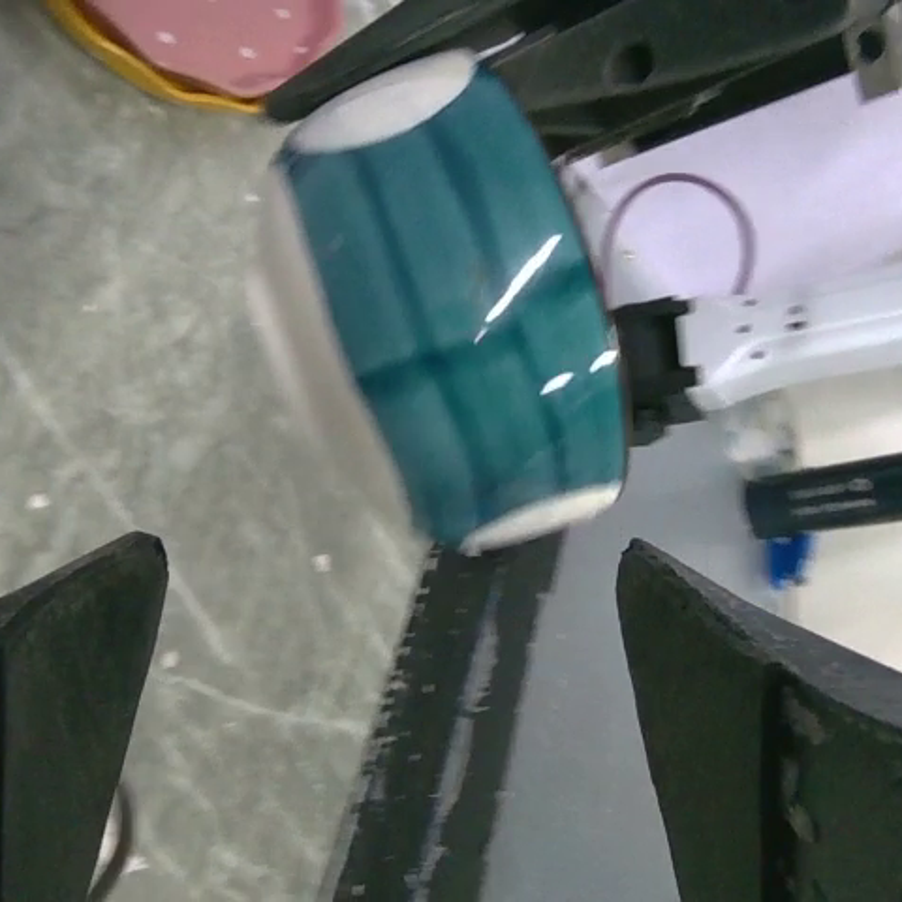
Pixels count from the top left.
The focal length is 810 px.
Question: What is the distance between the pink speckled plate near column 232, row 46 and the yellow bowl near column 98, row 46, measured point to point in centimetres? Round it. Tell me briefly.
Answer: Looks like 8 cm.

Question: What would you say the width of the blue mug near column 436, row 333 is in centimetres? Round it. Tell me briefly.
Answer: Looks like 6 cm.

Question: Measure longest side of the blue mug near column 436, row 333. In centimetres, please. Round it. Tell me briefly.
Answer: 10 cm.

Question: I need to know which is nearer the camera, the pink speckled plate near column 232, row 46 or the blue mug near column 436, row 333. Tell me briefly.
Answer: Looks like the blue mug.

